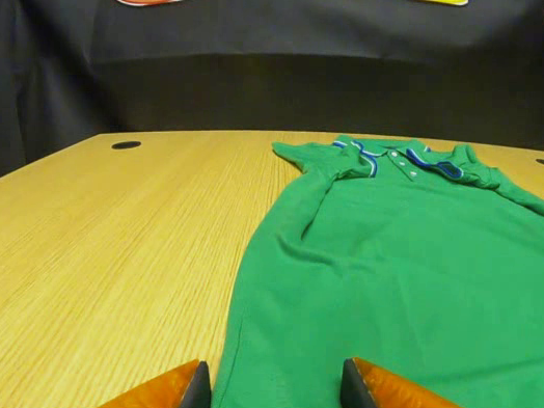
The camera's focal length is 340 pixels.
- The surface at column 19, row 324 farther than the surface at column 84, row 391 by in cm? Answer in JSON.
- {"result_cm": 3.4}
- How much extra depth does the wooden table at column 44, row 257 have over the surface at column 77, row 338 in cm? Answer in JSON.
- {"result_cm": 7.2}
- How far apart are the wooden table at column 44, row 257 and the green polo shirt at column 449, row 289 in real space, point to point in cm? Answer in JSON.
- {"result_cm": 31.8}
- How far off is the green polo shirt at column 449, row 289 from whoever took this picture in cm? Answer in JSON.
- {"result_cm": 20.2}
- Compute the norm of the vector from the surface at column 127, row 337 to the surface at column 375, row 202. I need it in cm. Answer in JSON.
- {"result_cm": 26.3}
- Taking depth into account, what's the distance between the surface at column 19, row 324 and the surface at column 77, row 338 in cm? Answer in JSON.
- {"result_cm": 5.2}
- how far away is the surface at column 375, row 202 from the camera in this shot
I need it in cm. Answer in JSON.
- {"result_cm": 32.5}
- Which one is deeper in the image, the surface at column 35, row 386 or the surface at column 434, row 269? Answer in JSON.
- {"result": "surface at column 434, row 269"}
